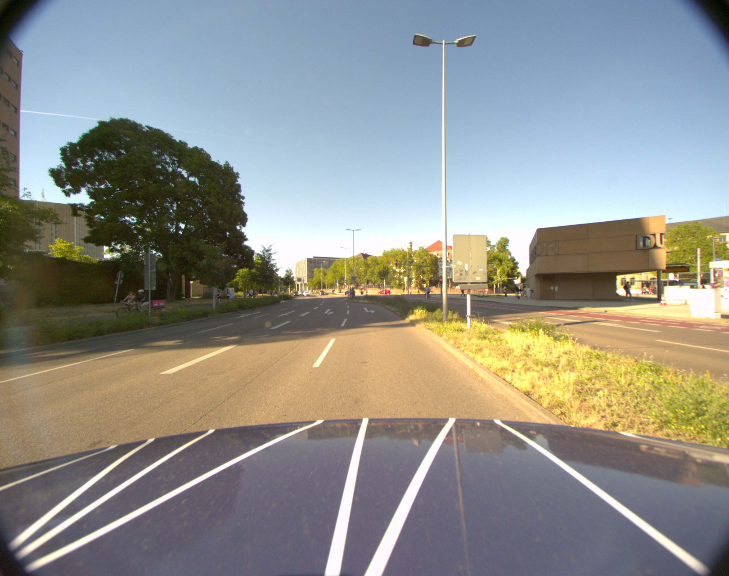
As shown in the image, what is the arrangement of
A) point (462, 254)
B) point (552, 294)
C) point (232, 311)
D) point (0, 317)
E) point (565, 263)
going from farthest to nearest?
point (552, 294)
point (565, 263)
point (232, 311)
point (0, 317)
point (462, 254)

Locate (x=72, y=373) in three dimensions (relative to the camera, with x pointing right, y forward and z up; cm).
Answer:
(-675, 589, -190)

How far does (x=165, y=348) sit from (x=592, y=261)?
3276 centimetres

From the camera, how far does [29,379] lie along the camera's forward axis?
5.55 metres

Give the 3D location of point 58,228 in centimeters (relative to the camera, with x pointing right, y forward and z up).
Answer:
(-1074, 893, 216)

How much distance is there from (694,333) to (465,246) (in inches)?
323

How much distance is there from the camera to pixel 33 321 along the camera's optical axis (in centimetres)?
1364

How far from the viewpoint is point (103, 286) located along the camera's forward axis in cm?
2795

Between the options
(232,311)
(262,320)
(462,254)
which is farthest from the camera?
(232,311)

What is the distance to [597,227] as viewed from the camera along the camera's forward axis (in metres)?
24.2

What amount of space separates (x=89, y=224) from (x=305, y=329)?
38.4 metres

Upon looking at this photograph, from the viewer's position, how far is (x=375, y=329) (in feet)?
35.6

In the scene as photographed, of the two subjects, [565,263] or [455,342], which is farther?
[565,263]

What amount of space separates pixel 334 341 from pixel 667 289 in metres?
28.9

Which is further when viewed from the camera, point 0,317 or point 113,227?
point 113,227

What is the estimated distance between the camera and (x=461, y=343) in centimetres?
699

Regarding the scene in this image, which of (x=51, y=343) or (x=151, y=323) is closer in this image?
(x=51, y=343)

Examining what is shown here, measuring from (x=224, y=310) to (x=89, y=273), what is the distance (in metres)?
20.9

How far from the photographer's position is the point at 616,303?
74.8 ft

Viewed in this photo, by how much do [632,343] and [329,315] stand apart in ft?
46.3

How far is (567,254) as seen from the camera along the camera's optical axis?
25367mm

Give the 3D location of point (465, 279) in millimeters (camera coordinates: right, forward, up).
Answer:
(3344, 8607, 393)

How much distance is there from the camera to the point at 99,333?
10.1 meters
